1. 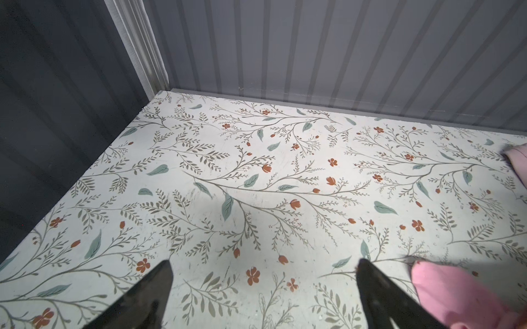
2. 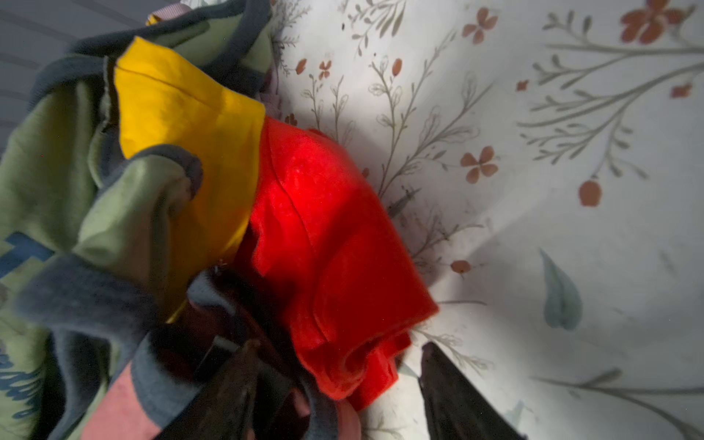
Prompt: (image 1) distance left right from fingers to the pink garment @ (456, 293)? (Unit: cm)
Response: 22.2 centimetres to the right

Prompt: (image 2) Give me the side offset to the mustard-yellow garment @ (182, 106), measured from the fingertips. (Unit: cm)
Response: 7.5 centimetres to the left

